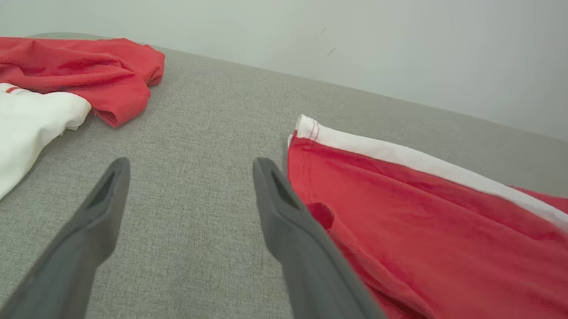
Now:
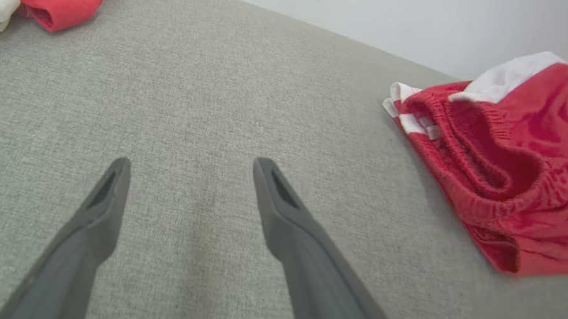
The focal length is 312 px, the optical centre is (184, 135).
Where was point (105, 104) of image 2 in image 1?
[164, 186]
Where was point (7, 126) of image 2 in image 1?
hidden
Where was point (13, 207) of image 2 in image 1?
[106, 282]
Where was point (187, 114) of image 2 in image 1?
[231, 189]
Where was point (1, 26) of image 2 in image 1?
[76, 126]
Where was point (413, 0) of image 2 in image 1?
[419, 47]
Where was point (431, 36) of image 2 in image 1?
[443, 77]
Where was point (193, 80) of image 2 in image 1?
[231, 157]
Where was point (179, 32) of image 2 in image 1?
[213, 113]
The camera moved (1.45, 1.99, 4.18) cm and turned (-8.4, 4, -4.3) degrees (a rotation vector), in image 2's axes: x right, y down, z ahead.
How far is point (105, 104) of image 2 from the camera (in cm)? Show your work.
Match in image 1: (164, 186)
Lens distortion: small
With the camera's turn undone = (164, 186) rotated by (8.4, -4, 4.3) degrees = (140, 138)
Parallax in x = 140 - 105 = 35 px
Pixels from centre = 140 - 184 = -44 px
Depth = (focal length * move right - pixels from centre * move ahead) / parallax = (312 * 1.45 - (-44) * 4.18) / 35 = (452.4 - (-183.92)) / 35 = 636.32 / 35 = 18.2 cm
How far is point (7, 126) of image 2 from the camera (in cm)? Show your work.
Match in image 1: hidden, so can't triangulate
Estimated depth ≈ 15.5 cm
